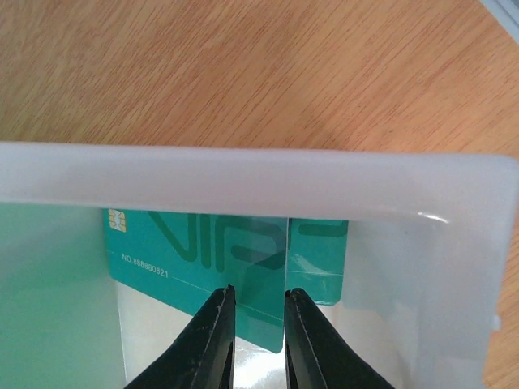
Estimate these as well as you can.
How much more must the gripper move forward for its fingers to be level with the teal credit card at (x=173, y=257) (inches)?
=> About 1.0 inches
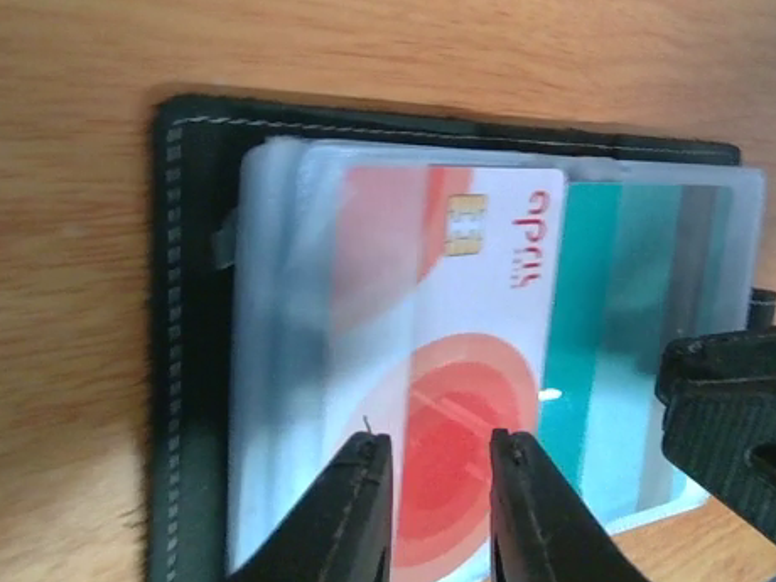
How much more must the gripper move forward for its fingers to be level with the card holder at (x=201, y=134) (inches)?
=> About 0.9 inches
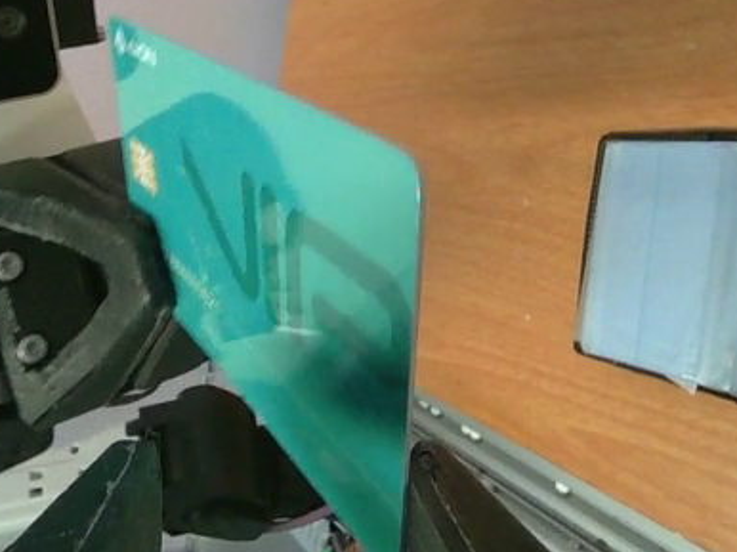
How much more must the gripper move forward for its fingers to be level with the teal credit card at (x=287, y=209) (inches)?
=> About 0.4 inches
